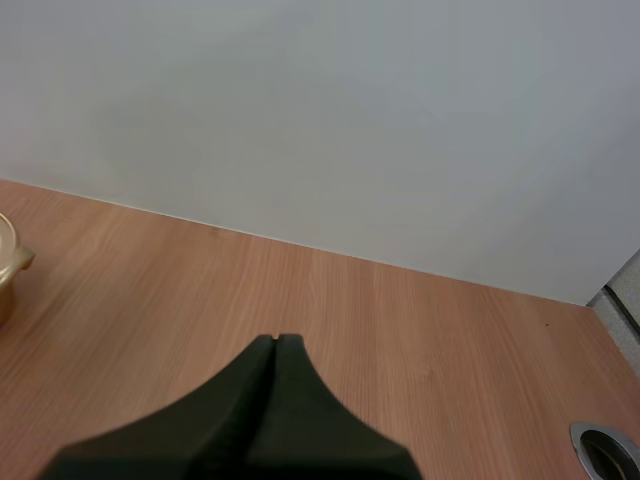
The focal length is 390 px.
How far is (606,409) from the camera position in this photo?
42.2 cm

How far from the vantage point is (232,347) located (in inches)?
14.92

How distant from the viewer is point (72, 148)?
0.458 meters

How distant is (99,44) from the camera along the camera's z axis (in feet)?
1.258

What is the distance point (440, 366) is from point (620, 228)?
292mm

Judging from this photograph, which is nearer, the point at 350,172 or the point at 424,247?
the point at 350,172

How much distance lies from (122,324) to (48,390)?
0.259ft

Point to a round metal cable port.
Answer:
(606,451)

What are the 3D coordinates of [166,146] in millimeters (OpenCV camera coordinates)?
(-181, -113, 448)

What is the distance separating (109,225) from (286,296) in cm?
23.6

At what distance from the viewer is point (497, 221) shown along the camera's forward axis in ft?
1.574

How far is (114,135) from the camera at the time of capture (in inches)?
17.47

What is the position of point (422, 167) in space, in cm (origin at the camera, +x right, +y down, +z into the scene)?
(11.4, -8.8, 44.3)

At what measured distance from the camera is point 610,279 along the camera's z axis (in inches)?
20.73

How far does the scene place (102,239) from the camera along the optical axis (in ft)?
1.475

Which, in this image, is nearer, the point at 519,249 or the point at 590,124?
the point at 590,124

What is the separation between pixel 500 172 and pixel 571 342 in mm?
245
